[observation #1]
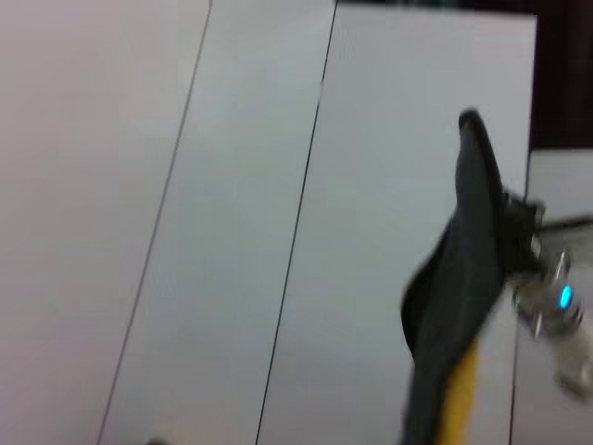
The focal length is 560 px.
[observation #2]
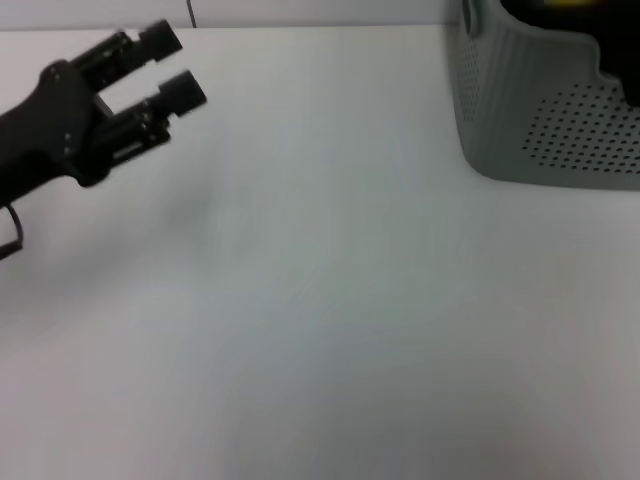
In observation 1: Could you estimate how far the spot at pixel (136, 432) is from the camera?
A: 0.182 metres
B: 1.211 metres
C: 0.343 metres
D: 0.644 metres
D
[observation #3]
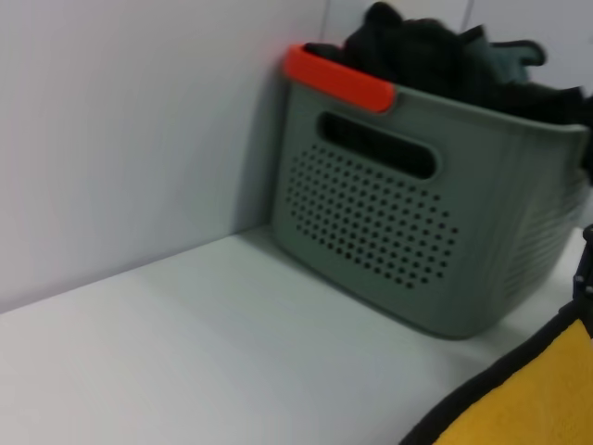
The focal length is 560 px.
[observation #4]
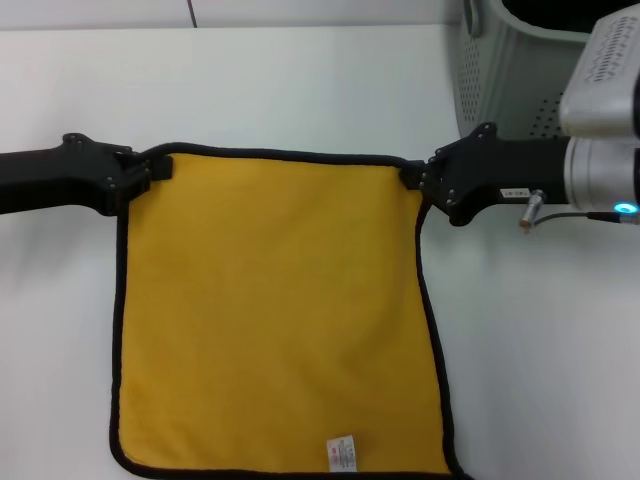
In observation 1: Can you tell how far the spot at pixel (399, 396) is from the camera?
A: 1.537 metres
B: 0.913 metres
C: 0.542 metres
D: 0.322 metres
B
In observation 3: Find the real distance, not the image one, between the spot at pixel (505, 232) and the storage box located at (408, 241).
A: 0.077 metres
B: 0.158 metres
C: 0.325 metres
A
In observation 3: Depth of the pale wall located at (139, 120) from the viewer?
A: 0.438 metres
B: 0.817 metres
A
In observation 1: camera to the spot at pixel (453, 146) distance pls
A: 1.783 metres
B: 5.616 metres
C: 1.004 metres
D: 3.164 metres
C
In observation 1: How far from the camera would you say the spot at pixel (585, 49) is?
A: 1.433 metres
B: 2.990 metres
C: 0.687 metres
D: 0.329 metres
B
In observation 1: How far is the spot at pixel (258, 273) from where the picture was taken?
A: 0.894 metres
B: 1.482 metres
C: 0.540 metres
A
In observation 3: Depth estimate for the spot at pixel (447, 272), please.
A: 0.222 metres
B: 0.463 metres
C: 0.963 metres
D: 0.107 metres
B
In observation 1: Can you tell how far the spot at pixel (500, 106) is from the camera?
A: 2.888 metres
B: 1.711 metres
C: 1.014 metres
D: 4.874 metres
C
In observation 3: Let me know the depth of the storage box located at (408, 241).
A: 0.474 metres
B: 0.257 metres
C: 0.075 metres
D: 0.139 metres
A
